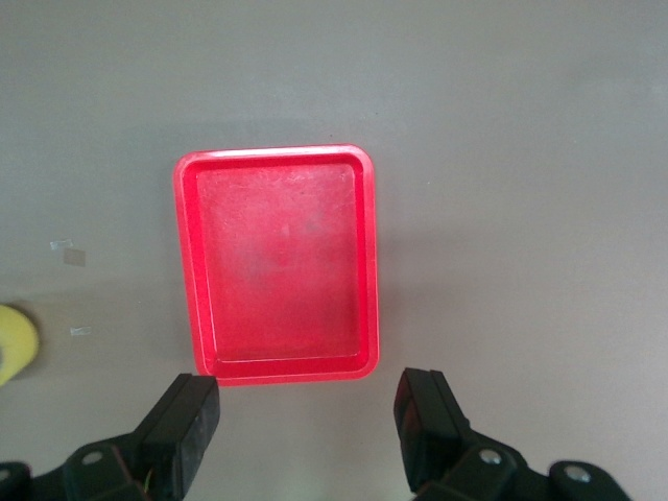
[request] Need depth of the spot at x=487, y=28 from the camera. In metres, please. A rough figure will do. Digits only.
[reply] 0.53
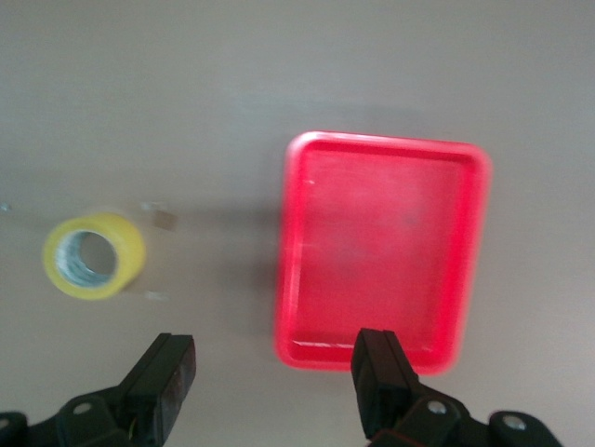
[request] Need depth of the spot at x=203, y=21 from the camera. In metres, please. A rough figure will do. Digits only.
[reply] 0.45
